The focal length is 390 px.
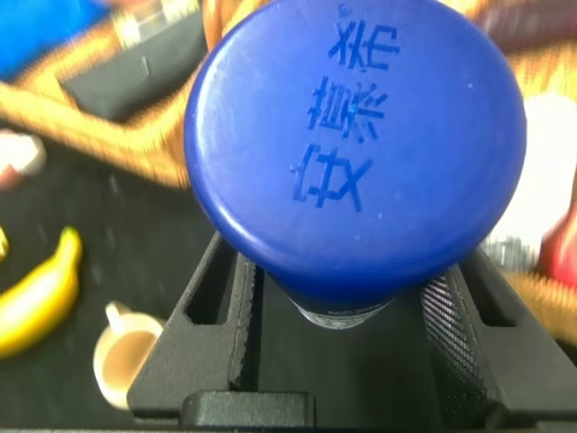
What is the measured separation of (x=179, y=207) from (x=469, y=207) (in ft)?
1.079

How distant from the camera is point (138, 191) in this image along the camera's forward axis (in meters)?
0.383

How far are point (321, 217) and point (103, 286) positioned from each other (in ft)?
1.102

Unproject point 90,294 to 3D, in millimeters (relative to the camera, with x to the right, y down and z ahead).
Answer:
(-173, 68, 348)

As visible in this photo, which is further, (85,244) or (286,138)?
(85,244)

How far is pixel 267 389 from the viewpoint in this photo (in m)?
0.281

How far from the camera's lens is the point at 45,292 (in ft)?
1.085

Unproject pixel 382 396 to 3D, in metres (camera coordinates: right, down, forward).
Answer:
(0.065, 0.123, 0.262)

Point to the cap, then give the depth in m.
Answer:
(356, 143), 0.067 m

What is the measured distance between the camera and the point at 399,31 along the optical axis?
0.235 feet

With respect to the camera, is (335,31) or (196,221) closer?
(335,31)

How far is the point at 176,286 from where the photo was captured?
332 millimetres

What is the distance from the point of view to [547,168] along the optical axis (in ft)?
0.732

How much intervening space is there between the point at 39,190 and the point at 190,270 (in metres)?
0.204

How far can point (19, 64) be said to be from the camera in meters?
0.465

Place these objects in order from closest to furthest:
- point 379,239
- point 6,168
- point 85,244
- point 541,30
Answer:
point 379,239 < point 541,30 < point 85,244 < point 6,168

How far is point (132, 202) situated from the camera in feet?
1.245

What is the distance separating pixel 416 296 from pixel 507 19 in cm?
23.6
